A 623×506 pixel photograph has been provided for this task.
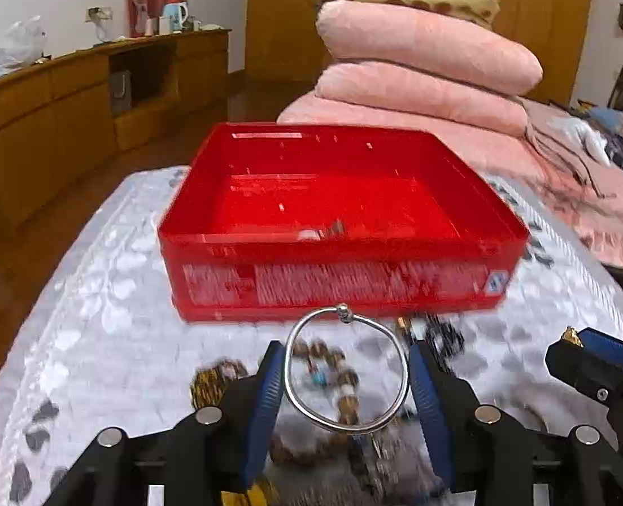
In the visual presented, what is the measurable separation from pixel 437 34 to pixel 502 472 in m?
0.976

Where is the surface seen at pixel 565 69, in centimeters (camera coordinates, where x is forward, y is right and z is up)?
(233.8, 239.8, 182.8)

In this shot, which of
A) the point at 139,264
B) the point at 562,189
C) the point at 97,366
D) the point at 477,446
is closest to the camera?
the point at 477,446

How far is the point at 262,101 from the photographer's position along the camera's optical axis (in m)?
2.695

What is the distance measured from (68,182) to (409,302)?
1679 mm

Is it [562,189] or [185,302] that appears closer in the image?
[185,302]

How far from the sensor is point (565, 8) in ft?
6.489

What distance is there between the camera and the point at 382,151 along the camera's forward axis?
393 millimetres

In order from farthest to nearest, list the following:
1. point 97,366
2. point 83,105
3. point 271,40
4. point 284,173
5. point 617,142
1. point 271,40
2. point 83,105
3. point 617,142
4. point 284,173
5. point 97,366

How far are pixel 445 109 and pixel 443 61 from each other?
0.140 meters

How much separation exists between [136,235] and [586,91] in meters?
3.582

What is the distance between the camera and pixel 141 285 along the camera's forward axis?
25.0 cm

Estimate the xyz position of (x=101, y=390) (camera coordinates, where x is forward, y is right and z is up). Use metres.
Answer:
(0.173, -0.131, -0.082)

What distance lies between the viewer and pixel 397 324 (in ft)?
0.744

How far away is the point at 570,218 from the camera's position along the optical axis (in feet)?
2.343

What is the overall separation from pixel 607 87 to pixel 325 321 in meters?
3.248

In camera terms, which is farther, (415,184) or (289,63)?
(289,63)

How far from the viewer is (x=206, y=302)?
0.213m

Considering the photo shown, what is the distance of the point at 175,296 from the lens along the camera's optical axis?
212mm

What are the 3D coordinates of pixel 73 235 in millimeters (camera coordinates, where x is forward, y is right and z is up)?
(1104, -920, 72)

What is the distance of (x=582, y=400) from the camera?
0.169 m

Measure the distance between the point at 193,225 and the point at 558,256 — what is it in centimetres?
35.8

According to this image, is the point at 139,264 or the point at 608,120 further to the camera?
the point at 608,120
